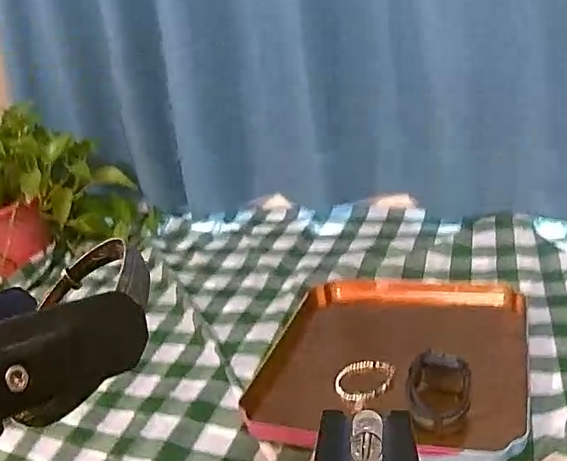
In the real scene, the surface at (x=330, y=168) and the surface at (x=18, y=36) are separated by 68.5 centimeters, point to point.
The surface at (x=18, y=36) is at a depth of 89.3 centimeters.
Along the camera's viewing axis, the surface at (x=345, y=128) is 77.0 centimeters out.
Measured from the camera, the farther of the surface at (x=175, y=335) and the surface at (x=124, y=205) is the surface at (x=124, y=205).
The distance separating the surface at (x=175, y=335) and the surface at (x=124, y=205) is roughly 33.9 centimeters.
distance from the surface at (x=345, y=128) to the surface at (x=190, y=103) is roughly 24.5 centimeters
